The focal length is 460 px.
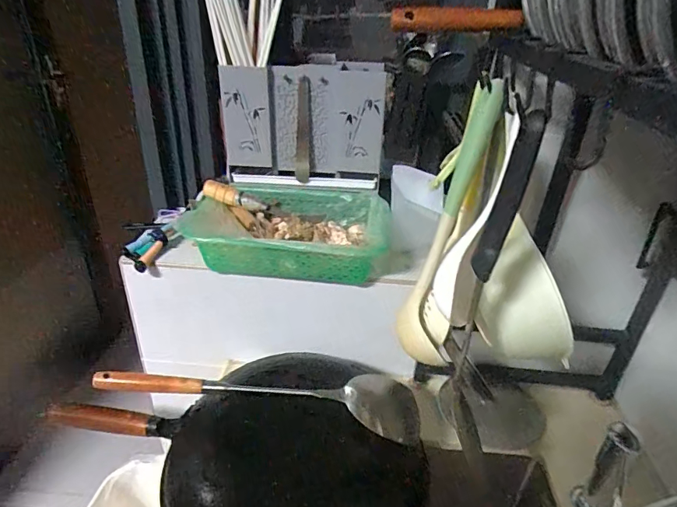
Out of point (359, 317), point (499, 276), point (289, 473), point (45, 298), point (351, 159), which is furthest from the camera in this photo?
point (45, 298)

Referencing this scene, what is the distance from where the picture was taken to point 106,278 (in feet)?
2.971

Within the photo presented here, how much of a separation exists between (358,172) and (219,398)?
1.113 feet

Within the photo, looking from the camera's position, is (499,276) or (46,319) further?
(46,319)

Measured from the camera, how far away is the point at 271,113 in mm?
597

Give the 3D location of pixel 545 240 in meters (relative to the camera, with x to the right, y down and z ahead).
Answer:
(0.235, -0.015, 0.519)

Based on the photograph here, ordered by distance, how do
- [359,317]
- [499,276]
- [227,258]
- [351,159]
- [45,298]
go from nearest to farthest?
[499,276] → [227,258] → [351,159] → [359,317] → [45,298]

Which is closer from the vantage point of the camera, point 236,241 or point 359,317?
point 236,241

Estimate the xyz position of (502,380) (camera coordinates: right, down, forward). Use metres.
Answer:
(0.222, 0.172, 0.616)

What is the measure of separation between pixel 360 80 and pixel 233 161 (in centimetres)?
20.8

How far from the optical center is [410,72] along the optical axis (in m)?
0.548

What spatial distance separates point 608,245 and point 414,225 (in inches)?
9.27

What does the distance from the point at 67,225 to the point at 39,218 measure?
1.76 inches

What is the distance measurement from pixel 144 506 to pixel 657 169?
768 millimetres

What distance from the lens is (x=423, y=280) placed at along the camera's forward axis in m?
0.438

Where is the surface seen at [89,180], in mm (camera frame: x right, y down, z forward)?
(-420, -123, 768)

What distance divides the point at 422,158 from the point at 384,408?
33.3cm

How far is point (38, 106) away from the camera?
2.080ft

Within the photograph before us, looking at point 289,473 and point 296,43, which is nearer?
point 289,473

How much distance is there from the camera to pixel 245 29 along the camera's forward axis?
0.621 meters

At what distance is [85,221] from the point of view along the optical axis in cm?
82.4

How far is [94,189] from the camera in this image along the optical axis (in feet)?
2.570

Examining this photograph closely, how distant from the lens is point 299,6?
50.9 cm
